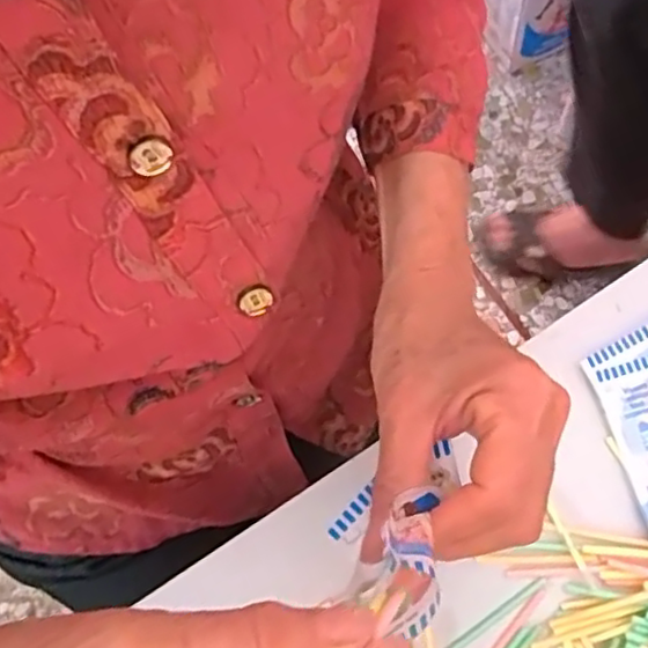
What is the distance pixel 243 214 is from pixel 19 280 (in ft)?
0.272

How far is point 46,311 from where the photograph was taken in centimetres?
26.2

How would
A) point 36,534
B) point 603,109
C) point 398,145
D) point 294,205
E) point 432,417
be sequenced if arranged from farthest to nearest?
point 603,109 → point 36,534 → point 398,145 → point 294,205 → point 432,417

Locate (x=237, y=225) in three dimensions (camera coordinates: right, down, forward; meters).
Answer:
(-0.033, -0.039, 0.289)

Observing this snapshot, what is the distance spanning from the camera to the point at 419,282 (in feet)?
0.992

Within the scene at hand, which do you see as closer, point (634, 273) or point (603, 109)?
point (634, 273)

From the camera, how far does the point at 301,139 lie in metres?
0.286

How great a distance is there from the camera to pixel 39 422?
0.329m

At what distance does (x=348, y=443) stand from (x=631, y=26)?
43.1 centimetres

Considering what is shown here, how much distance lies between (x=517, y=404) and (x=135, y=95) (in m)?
0.162

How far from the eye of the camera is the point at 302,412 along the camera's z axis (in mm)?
441

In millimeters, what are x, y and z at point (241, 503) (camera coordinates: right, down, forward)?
(-52, 118, 482)

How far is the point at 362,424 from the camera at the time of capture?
0.500 m

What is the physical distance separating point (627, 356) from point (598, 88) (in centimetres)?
37.8

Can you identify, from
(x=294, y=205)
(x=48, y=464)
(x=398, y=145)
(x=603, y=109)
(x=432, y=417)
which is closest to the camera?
(x=432, y=417)

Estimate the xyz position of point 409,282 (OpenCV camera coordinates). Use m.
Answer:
(0.037, -0.017, 0.301)

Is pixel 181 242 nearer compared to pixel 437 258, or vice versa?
pixel 181 242

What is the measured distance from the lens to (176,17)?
23.8 centimetres

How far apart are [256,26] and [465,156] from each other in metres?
0.128

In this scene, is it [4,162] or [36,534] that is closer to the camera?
[4,162]

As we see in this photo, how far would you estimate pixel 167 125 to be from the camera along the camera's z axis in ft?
0.827

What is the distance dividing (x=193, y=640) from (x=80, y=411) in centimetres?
18.1

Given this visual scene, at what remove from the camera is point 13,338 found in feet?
0.845
